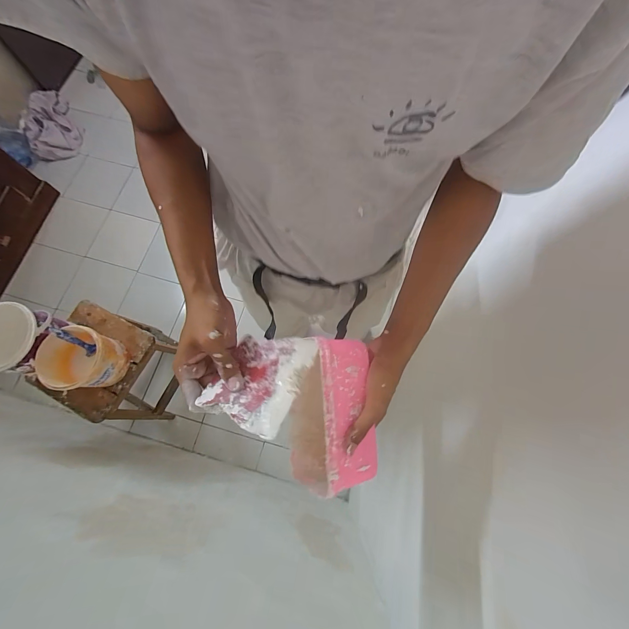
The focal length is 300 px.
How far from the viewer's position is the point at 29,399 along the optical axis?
1202 mm

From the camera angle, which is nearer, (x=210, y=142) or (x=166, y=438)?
(x=210, y=142)

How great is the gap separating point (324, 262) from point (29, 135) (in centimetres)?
235.3

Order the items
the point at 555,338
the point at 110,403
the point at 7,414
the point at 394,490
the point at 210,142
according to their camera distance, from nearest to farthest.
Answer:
the point at 210,142 < the point at 555,338 < the point at 394,490 < the point at 110,403 < the point at 7,414

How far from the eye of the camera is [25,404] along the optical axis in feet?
3.875

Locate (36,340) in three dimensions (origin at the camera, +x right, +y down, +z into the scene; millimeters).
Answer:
(-709, 66, 764)

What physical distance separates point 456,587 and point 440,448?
0.205 metres

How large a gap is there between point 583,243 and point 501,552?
403mm

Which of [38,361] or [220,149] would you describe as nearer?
[220,149]

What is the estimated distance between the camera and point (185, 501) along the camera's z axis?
0.798m

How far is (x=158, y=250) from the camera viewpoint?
66.33 inches

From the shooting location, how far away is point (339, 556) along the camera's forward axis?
762 millimetres

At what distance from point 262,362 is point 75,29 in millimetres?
330

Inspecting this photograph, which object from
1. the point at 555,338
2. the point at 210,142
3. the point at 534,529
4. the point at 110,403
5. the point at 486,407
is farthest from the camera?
the point at 110,403

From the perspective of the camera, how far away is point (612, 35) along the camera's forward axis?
0.586 ft

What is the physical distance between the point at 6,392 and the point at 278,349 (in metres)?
1.511

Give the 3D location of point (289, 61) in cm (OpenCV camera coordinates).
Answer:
(-1.6, -15.9, 18.8)

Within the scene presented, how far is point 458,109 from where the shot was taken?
0.216 meters

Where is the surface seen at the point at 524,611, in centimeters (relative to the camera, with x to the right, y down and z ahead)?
(22.8, 32.3, 32.6)

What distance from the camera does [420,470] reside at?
665 mm

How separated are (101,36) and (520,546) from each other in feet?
2.155

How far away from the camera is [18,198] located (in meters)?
1.499
